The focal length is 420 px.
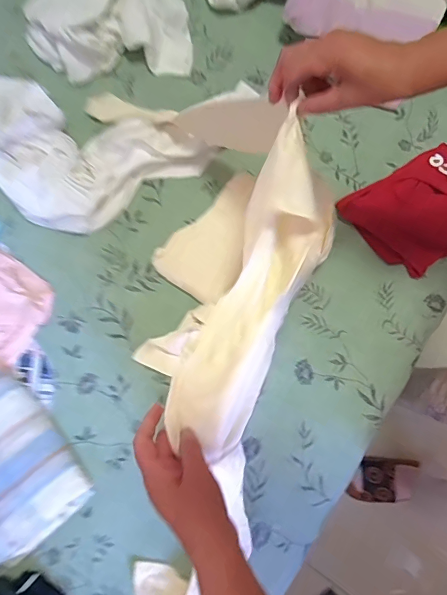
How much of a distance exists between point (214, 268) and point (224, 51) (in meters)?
0.449

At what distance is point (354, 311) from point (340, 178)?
0.246 meters

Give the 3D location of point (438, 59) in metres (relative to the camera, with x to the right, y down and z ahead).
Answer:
(0.179, -0.199, 0.344)

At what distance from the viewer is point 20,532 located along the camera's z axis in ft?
2.218

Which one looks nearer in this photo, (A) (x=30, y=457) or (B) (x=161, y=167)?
(A) (x=30, y=457)

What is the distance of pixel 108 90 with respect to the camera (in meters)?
0.817

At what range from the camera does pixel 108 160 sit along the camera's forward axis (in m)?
0.761

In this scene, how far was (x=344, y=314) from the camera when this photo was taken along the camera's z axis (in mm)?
735

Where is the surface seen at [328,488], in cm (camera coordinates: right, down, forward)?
(17.0, 30.9, 69.4)

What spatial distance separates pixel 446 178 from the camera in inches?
28.01

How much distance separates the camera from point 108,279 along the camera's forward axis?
762mm

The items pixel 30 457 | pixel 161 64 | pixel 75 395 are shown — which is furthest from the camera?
pixel 161 64

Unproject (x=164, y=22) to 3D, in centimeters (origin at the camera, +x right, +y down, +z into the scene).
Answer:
(-11.3, -53.2, 79.8)

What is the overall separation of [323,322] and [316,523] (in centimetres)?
32.3

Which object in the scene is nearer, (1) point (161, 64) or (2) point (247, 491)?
(2) point (247, 491)

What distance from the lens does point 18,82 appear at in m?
0.808

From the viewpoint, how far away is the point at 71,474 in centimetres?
68.0

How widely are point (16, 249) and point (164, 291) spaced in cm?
28.5

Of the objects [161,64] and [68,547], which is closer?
[68,547]

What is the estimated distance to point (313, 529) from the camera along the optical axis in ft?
2.253

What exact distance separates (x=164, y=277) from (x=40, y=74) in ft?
1.621

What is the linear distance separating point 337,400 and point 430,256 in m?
0.289

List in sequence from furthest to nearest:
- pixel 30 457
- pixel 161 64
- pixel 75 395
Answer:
pixel 161 64
pixel 75 395
pixel 30 457
